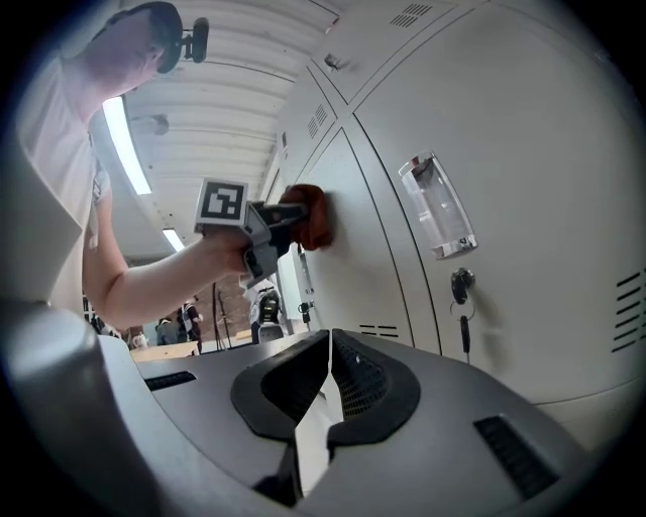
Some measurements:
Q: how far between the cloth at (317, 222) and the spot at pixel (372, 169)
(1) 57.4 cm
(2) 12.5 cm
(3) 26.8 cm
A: 2
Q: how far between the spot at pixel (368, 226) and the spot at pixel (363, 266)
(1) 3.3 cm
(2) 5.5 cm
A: 2
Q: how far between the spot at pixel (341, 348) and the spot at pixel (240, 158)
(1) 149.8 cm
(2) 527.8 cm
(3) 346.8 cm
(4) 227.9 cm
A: 4
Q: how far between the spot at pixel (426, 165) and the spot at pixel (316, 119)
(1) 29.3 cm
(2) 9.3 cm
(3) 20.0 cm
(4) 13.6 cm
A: 1
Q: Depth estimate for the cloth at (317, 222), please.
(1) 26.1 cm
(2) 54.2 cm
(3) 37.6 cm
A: 1
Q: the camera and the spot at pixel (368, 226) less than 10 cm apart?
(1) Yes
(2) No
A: 2
